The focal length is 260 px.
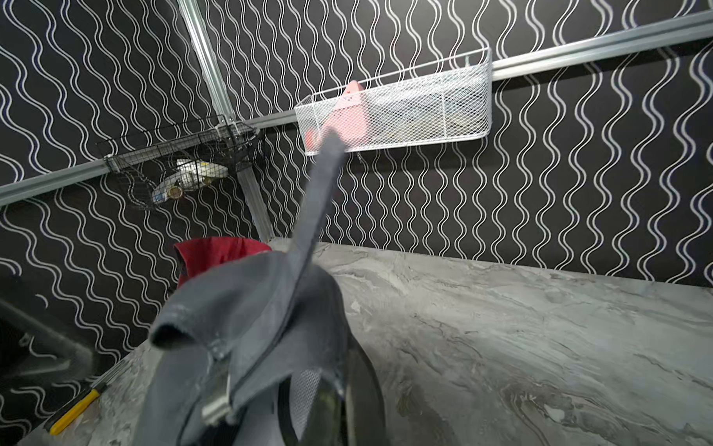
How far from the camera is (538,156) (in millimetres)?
554

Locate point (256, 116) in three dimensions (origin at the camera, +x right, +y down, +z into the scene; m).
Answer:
(-0.318, -0.315, 0.812)

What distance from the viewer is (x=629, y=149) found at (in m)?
0.489

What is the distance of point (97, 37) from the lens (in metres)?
0.566

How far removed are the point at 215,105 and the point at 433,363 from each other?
90.1 centimetres

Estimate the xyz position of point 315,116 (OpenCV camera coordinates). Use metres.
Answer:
(-0.097, -0.229, 0.598)

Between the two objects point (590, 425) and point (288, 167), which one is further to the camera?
point (288, 167)

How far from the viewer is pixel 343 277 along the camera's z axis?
2.304ft

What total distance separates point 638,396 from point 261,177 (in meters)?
0.982

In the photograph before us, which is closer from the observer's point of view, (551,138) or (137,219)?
(551,138)

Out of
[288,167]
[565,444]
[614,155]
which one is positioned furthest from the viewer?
[288,167]

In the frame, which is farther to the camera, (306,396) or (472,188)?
(472,188)

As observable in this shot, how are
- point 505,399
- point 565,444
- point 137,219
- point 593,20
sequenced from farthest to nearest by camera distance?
point 137,219
point 593,20
point 505,399
point 565,444

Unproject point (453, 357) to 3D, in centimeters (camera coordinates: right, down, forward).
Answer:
(16.3, 21.2, 45.8)

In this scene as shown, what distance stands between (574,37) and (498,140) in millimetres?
187

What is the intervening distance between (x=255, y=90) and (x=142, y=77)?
27.9cm

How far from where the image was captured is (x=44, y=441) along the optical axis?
44.7 centimetres

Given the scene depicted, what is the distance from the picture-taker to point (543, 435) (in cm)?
34.9

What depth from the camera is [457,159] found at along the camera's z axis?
24.43 inches

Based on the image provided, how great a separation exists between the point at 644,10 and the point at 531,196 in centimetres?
30.5

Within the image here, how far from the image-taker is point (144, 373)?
1.773ft

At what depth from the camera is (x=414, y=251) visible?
76.2 centimetres

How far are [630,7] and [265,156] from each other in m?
0.865
